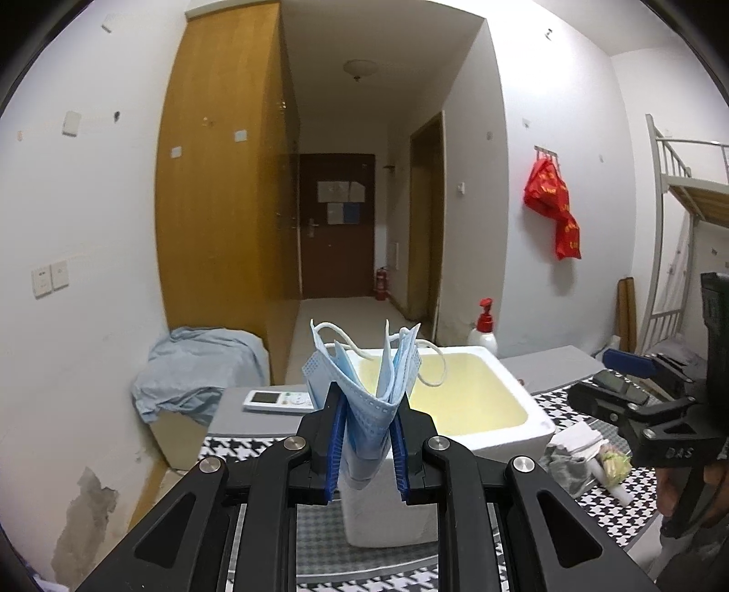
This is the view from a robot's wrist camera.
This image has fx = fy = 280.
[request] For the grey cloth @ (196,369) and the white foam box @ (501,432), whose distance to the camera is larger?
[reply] grey cloth
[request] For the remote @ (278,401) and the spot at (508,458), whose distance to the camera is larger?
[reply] remote @ (278,401)
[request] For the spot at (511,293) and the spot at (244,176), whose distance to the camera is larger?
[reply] spot at (511,293)
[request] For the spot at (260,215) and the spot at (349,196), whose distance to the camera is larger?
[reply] spot at (349,196)
